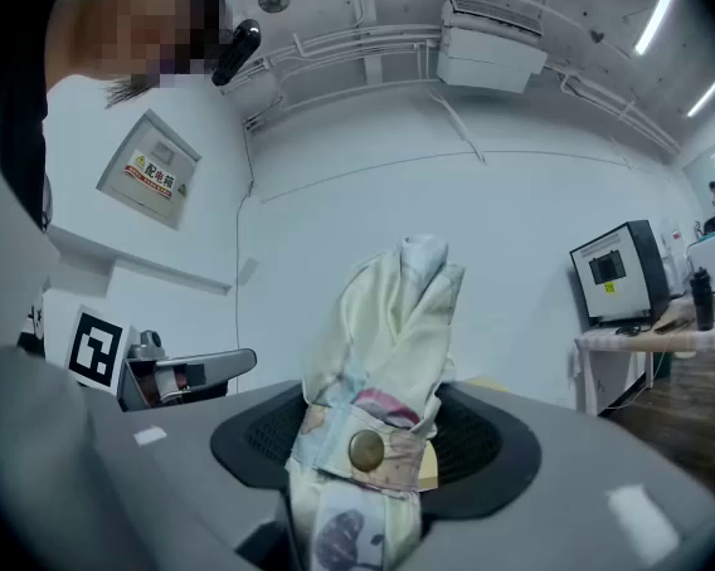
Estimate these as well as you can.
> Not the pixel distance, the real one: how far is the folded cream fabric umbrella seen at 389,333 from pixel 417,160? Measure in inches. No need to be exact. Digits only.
57
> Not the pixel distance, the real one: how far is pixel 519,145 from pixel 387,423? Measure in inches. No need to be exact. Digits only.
80
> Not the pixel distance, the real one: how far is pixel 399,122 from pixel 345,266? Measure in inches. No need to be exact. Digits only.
52
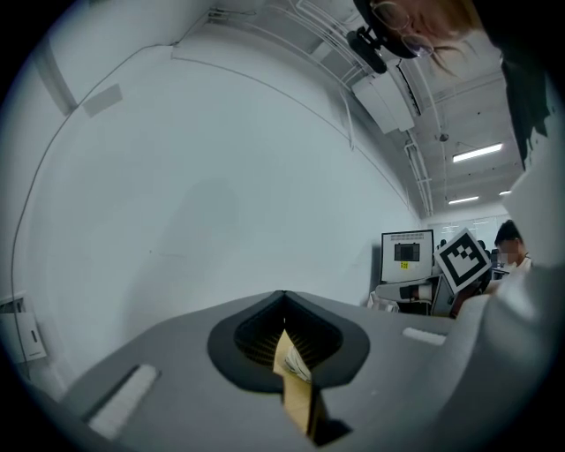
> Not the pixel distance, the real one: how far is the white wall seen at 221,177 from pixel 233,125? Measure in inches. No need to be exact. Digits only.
12
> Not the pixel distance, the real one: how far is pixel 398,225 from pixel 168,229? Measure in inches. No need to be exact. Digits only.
101
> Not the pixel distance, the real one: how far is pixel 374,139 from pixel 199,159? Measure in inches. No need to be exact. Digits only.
96
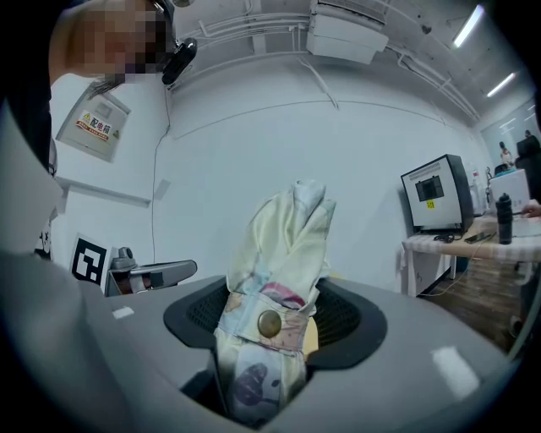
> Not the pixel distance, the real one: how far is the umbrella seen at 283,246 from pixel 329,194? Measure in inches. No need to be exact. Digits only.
35
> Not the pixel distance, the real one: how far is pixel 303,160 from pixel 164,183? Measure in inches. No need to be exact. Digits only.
47
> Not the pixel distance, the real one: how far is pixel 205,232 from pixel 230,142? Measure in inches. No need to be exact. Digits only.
30
